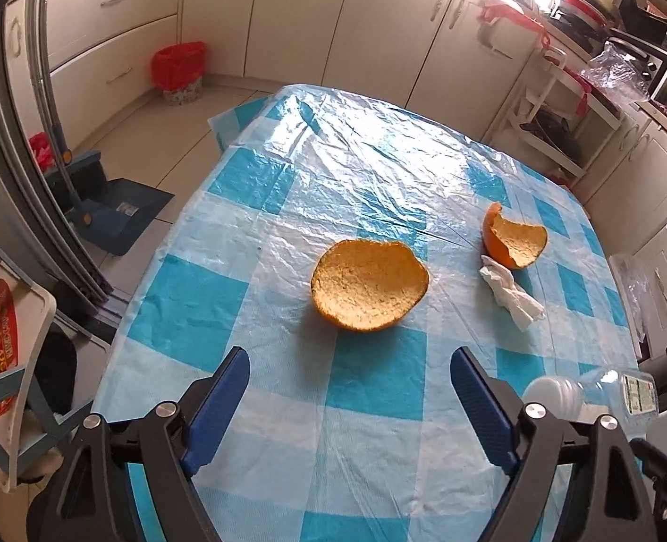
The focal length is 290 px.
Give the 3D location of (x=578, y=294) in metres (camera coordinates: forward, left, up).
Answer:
(0.229, -0.260, -0.025)

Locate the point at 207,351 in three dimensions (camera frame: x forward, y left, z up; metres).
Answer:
(0.136, 0.065, -0.041)

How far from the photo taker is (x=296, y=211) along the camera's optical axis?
0.659ft

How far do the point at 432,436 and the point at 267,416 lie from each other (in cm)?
9.0

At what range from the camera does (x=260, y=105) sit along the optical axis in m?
0.362

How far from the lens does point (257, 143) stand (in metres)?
0.230

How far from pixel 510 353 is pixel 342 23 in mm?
1196

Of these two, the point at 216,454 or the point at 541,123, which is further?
the point at 541,123

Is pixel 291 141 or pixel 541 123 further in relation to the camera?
pixel 541 123

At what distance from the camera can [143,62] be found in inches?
30.07

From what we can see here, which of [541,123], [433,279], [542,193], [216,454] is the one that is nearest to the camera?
[216,454]

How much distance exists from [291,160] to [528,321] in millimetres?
223

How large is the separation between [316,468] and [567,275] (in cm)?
30.3

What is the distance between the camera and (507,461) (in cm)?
5.5

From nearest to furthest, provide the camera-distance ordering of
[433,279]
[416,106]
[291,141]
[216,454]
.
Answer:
[216,454]
[433,279]
[291,141]
[416,106]

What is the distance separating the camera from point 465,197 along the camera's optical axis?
0.262 metres

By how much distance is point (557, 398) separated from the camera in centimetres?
11.4

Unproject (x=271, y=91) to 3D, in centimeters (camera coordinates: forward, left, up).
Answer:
(112.3, 29.2, 81.2)

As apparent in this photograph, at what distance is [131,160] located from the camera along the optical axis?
77.0cm

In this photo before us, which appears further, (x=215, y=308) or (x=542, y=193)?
(x=542, y=193)

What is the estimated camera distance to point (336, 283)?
0.160 metres

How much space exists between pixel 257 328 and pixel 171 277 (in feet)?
0.197
